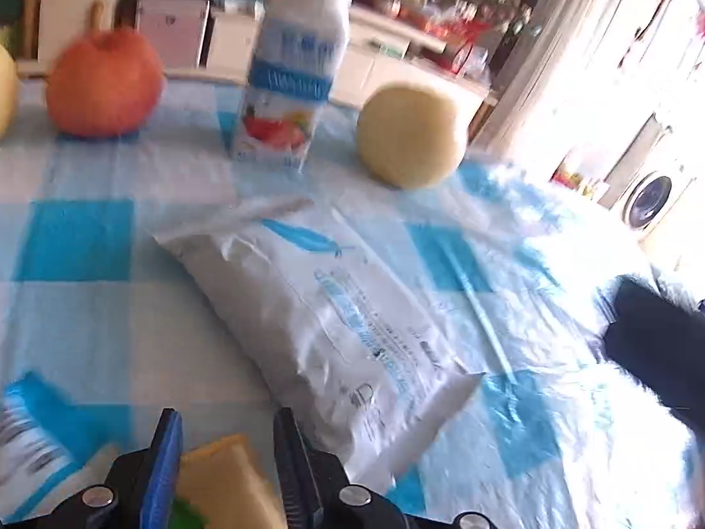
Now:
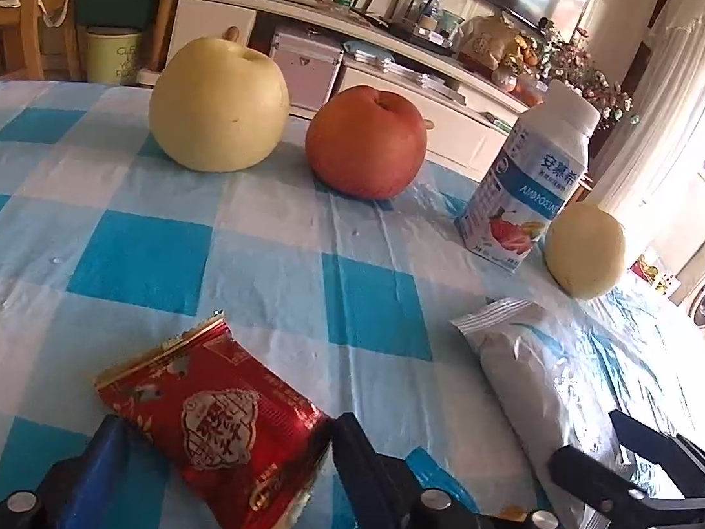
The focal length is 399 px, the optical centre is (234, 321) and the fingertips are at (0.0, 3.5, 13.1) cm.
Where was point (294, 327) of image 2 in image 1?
out of view
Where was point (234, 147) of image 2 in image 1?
out of view
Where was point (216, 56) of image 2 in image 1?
out of view
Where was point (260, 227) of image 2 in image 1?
out of view
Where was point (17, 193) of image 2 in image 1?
out of view
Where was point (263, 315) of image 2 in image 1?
out of view
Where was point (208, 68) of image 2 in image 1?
out of view
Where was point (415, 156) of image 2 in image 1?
[143, 85]
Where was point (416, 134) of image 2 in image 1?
[142, 64]
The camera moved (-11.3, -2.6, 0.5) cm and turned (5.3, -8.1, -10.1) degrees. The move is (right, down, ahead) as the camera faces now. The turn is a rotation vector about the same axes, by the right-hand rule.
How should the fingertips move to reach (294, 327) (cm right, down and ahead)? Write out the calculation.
In image 1: out of view, so can't triangulate
Depth by eye ≈ 16.7 cm
Right of the camera = (x − centre x) × depth / focal length = (294 − 234) × 16.7 / 399 = 2.5 cm
Down from the camera = (y − centre y) × depth / focal length = (327 − 321) × 16.7 / 399 = 0.3 cm
From the fingertips = (right, down, depth) − fingertips = (2.5, 0.3, 16.7) − (0.0, 3.5, 13.1) = (2.5, -3.2, 3.6) cm
Would the fingertips close on that exact spot? no
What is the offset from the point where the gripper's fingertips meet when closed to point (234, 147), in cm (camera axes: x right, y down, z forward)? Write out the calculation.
In image 1: out of view, so can't triangulate
Depth by eye ≈ 19.9 cm
Right of the camera ≈ 0.0 cm
Down from the camera ≈ -9.3 cm
From the fingertips = (right, down, depth) − fingertips = (0.0, -9.3, 19.9) − (0.0, 3.5, 13.1) = (0.0, -12.8, 6.8) cm
Would the fingertips close on that exact spot? no
